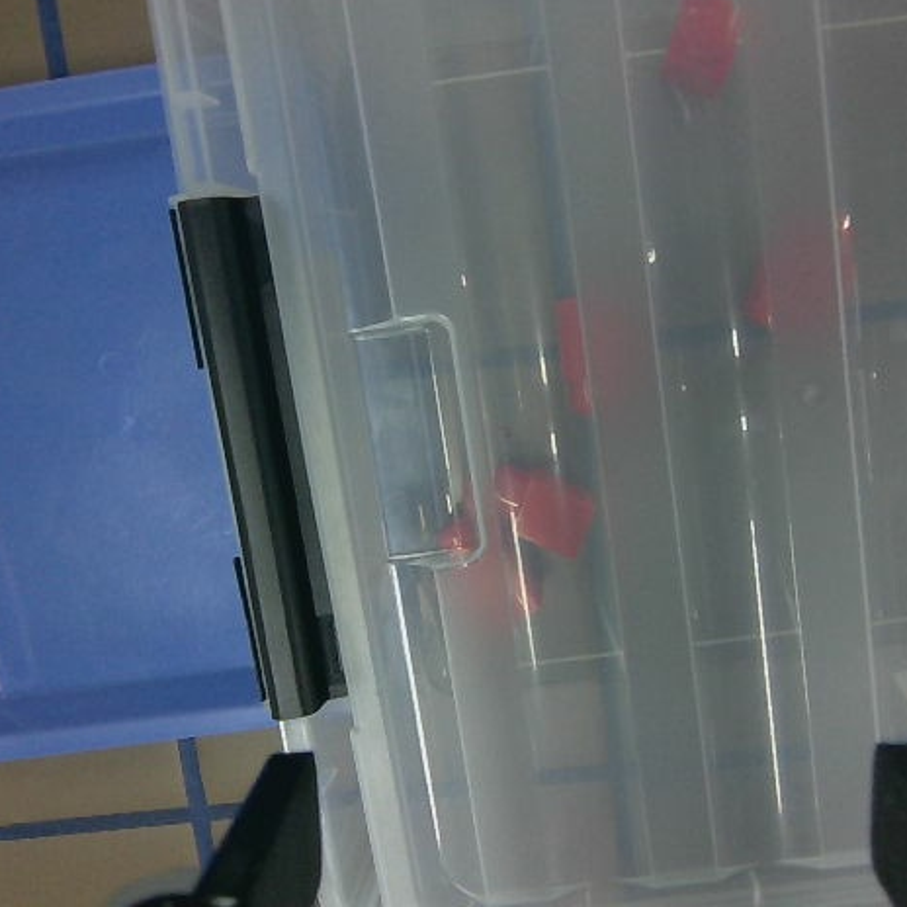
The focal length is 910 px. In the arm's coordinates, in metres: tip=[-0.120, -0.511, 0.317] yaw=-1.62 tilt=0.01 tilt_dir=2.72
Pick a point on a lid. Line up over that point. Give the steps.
Lid: pixel (65, 604)
Going straight down, the gripper lands at: (549, 481)
Offset right in the picture ≈ -0.257 m
Offset up in the picture ≈ -0.062 m
Picture right, in the arm's axes = (cos(yaw), sin(yaw)) = (cos(-1.62), sin(-1.62)) = (-0.049, -0.999)
Picture up, in the arm's axes = (-sin(yaw), cos(yaw)) = (0.999, -0.049)
Move = offset right × picture right + offset up × picture up = -0.257 × (-0.049, -0.999) + (-0.062) × (0.999, -0.049) = (-0.049, 0.260) m
New position = tip + move = (-0.120, -0.511) + (-0.049, 0.260) = (-0.169, -0.251) m
Length of the move = √((-0.049)² + 0.260²) = 0.265 m
Lined up to begin with (within 0.02 m)? 0.265 ≥ 0.02, so no
